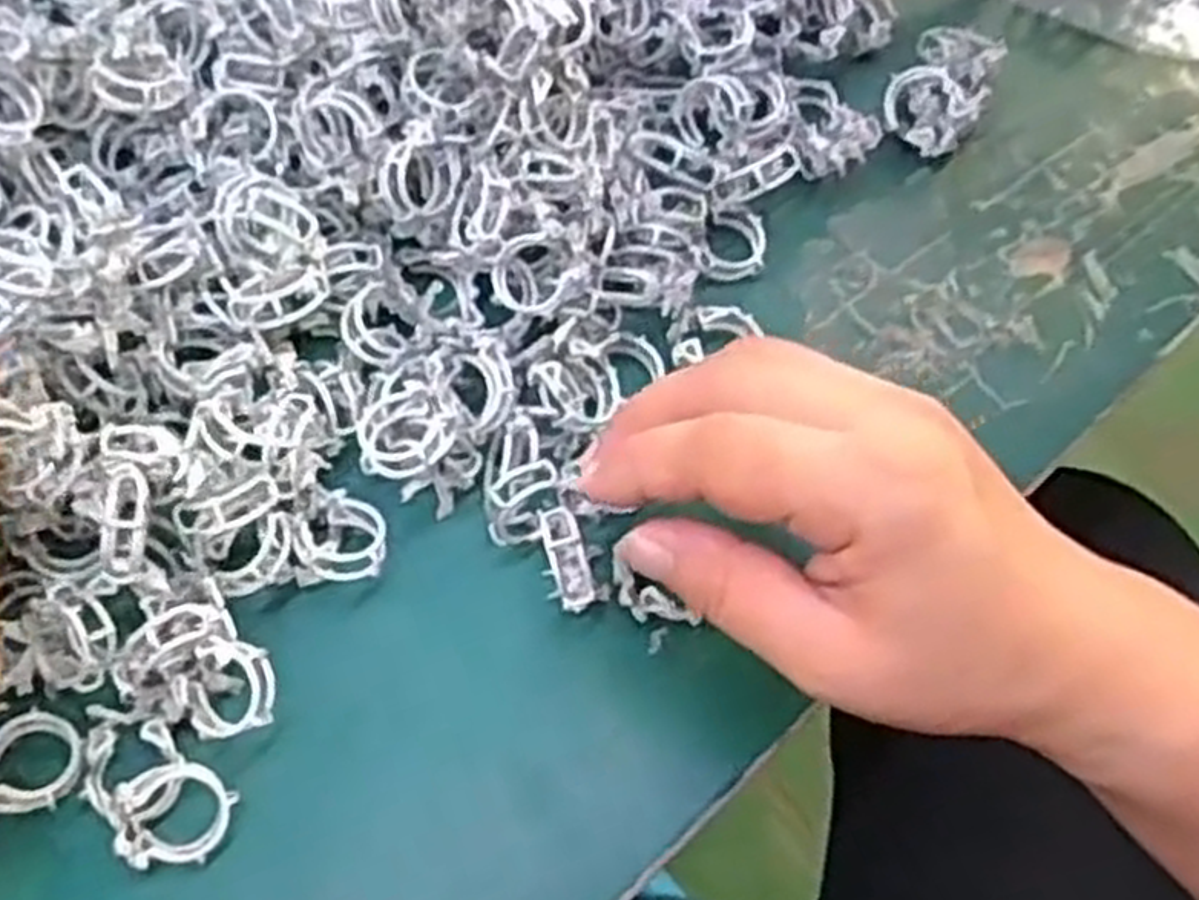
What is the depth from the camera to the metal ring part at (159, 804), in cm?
31.1
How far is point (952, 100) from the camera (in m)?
0.405
